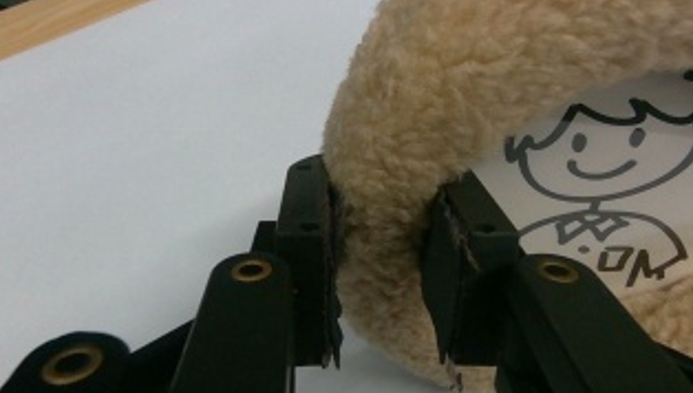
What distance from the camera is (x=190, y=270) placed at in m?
0.181

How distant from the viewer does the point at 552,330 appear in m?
0.062

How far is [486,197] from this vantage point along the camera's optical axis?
88 mm

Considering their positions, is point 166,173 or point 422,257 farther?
point 166,173

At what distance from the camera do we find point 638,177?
0.117 metres

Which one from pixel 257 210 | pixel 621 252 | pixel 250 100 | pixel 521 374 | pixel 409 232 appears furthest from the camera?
pixel 250 100

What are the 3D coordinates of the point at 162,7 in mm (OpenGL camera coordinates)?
(-111, 114, -279)

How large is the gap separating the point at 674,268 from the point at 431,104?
0.098m

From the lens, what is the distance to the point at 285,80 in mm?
235

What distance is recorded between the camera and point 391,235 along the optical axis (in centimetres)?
9.7

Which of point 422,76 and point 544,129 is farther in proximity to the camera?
point 544,129

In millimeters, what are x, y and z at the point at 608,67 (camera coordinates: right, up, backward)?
(44, 22, -82)

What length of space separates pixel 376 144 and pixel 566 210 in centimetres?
6.1

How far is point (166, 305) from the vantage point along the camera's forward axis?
17.3cm

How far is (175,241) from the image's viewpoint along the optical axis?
18.8 centimetres

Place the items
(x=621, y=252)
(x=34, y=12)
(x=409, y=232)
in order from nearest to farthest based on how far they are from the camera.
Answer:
(x=409, y=232), (x=621, y=252), (x=34, y=12)

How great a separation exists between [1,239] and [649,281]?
0.238 meters

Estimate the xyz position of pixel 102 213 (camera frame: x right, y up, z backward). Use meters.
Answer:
(-0.103, -0.007, -0.198)

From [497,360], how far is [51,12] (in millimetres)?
334

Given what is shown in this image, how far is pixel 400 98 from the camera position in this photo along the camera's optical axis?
0.281ft

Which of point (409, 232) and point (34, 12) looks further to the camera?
point (34, 12)

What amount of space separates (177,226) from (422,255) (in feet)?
0.408

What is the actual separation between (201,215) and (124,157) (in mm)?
53
